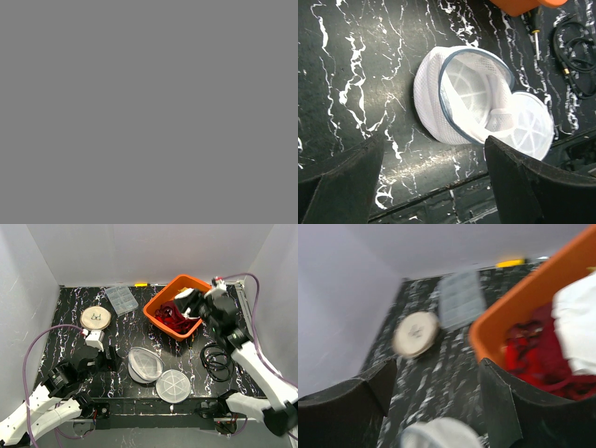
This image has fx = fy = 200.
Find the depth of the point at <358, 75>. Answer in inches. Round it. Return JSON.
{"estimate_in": 12}
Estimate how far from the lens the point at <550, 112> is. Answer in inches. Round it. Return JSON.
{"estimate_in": 18}
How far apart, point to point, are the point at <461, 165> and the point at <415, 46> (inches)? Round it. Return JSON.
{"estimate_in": 9}
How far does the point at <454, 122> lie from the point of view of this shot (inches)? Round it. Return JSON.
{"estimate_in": 10}
